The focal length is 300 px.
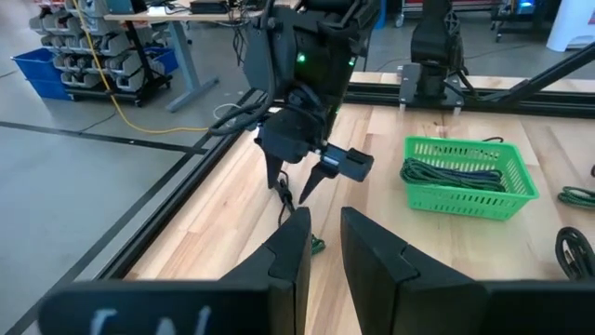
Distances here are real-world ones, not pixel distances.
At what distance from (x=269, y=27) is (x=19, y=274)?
188.8 cm

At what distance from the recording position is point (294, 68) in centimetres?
27.6

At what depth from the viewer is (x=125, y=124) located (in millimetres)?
2562

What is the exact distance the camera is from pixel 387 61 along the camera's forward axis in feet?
9.97

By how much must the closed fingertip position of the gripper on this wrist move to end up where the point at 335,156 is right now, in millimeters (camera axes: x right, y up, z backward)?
(31, 35, -247)

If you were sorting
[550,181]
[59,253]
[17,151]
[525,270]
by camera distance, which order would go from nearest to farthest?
1. [525,270]
2. [550,181]
3. [59,253]
4. [17,151]

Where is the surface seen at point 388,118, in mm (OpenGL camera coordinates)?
(181, 106, -617)

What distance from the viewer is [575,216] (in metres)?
0.39

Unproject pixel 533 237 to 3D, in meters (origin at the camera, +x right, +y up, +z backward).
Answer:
(0.290, -0.084, -0.370)

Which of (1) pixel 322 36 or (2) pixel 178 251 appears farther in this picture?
(2) pixel 178 251

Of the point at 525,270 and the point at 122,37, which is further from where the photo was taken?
the point at 122,37

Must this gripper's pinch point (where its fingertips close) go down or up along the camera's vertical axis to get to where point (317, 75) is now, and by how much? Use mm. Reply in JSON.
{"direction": "up", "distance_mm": 114}

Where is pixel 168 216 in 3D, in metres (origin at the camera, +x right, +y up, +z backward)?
(-0.196, -0.068, -0.448)

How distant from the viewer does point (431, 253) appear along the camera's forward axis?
36.6 centimetres

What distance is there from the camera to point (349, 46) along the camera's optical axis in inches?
12.28

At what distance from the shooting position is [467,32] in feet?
11.61

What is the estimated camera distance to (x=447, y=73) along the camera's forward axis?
1.944ft

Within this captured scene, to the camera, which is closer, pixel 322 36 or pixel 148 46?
pixel 322 36

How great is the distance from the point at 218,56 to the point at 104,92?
138.5cm

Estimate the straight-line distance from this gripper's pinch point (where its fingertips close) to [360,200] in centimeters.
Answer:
34.7

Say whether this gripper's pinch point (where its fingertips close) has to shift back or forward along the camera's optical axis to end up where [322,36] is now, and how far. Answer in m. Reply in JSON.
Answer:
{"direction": "forward", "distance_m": 0.182}

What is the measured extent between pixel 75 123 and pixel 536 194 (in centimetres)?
326.7

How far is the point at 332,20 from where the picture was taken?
29.0cm

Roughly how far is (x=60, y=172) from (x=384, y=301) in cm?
262.6

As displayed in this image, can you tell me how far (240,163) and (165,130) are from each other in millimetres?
2116

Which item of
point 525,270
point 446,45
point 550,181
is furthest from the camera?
point 446,45

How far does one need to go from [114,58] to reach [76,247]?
174.8cm
